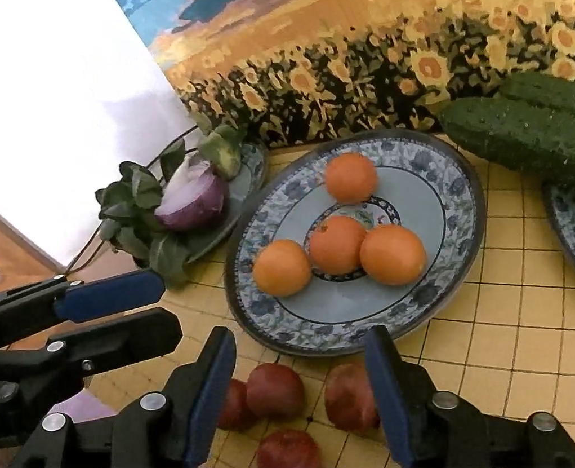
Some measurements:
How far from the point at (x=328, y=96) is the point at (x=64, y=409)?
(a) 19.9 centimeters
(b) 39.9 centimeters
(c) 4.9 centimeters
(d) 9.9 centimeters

b

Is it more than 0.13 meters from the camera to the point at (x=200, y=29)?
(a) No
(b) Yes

b

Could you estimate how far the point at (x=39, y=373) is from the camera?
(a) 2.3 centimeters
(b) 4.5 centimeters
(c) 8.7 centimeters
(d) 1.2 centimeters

c

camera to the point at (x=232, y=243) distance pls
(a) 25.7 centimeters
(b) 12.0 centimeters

a

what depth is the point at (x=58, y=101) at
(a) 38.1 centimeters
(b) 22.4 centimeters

a

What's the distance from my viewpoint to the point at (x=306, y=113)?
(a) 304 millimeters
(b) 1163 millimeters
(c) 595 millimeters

a

